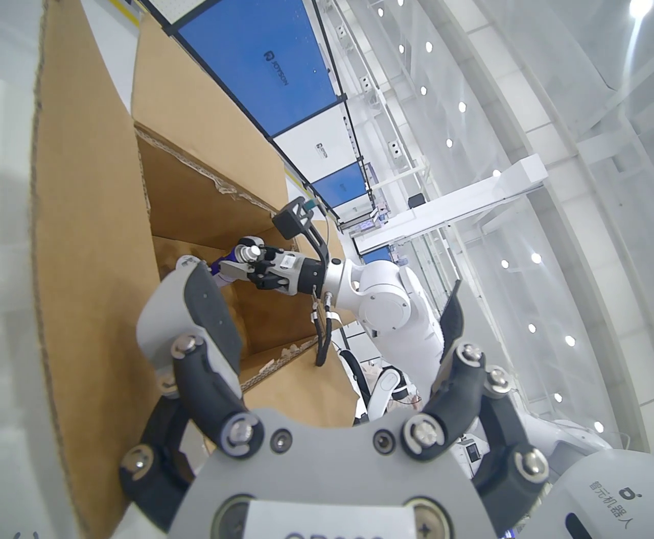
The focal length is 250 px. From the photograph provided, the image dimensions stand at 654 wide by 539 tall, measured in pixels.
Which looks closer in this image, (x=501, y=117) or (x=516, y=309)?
(x=501, y=117)

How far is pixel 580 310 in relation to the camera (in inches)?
173.93

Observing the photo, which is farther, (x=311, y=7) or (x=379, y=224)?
(x=379, y=224)

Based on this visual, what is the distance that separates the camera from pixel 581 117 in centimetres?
361.4

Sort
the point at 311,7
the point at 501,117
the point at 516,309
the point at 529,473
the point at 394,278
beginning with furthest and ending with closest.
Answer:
the point at 516,309, the point at 501,117, the point at 311,7, the point at 394,278, the point at 529,473

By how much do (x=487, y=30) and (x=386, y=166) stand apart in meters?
3.177

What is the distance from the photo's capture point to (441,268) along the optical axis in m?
6.600

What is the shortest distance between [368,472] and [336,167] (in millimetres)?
4211

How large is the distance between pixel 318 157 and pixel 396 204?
332.4 cm

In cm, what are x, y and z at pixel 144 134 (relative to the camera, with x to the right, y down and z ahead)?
(-16.4, -11.7, 20.1)

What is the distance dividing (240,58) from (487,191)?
476.9cm

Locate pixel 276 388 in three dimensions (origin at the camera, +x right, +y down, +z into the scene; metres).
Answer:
(-0.056, 0.117, 0.238)

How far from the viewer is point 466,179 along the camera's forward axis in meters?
5.681

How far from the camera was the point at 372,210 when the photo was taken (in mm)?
5771

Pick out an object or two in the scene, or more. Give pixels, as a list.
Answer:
- can (250, 254)

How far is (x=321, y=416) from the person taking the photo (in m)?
0.280

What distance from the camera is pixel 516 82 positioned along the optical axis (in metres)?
4.167

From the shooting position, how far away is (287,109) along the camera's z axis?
263.6 centimetres
